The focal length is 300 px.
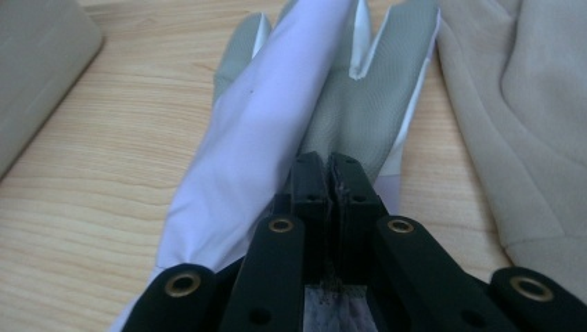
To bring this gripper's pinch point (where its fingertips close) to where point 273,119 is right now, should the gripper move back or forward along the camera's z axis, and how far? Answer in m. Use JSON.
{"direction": "back", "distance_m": 0.018}

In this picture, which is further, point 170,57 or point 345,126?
point 170,57

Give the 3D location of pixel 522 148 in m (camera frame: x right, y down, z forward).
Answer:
(0.100, -0.007, 0.130)

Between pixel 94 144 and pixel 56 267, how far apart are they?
8.1cm

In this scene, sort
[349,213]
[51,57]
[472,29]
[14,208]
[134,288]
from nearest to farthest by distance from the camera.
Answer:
1. [349,213]
2. [134,288]
3. [472,29]
4. [14,208]
5. [51,57]

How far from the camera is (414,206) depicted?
127 millimetres

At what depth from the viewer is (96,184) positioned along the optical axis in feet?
0.597

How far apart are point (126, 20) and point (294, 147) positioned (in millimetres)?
274

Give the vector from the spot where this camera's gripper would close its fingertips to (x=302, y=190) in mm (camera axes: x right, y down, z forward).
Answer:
(-6, 0, -34)

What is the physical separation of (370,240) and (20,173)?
24.5cm

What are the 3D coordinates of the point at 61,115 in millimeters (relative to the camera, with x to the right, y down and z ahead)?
(-177, -38, 228)

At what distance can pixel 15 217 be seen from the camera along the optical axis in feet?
0.604

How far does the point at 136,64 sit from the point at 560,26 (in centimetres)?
27.1

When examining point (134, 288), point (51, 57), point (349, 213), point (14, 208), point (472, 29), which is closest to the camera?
point (349, 213)

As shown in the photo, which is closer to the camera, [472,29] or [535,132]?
[535,132]

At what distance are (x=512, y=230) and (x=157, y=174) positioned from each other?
0.574 ft

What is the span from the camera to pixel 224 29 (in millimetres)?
232

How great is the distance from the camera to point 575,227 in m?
0.111

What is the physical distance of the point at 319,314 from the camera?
8.4 centimetres

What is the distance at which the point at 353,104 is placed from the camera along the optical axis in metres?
0.120

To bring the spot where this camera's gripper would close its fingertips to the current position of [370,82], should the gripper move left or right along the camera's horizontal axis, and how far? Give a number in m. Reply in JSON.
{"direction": "right", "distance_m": 0.022}

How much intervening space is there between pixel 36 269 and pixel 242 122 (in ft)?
0.503

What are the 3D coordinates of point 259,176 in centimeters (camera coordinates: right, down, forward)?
(-1.0, 0.3, 9.5)

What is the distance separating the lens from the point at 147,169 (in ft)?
0.584

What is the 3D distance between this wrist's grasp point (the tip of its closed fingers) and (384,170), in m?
0.027

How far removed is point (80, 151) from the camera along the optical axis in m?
0.201

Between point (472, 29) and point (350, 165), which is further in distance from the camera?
point (472, 29)
